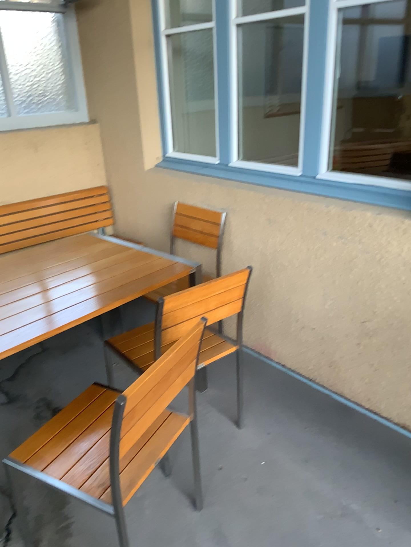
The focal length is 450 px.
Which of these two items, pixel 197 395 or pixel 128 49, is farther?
pixel 128 49

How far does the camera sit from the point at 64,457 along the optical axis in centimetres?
143

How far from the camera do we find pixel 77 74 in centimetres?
332

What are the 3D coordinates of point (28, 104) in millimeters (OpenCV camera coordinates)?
(-1240, -1144, 3178)

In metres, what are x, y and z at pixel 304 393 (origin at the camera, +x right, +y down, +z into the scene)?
(0.53, 0.67, 2.40)

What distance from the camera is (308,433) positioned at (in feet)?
6.99

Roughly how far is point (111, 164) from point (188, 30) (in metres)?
1.08

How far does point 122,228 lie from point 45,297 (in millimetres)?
1718

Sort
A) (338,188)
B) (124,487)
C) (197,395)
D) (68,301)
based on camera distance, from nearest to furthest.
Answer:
(124,487), (68,301), (338,188), (197,395)

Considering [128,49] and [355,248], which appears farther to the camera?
[128,49]

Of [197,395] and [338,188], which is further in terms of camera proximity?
[197,395]

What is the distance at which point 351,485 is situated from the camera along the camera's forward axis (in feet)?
6.07

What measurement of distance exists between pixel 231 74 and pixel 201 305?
1.54 m

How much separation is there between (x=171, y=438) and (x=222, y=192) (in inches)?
58.0

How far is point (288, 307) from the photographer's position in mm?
2455

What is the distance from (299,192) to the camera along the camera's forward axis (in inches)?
89.1

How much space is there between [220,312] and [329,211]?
74 cm

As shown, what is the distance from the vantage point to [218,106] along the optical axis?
2.70 meters

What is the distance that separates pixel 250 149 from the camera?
421 cm

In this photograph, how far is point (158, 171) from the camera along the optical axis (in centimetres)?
302

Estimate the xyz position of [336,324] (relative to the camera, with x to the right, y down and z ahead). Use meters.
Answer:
(0.65, 0.28, 2.24)

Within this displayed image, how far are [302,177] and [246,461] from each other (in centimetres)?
140

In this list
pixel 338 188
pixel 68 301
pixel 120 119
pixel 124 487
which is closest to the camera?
pixel 124 487
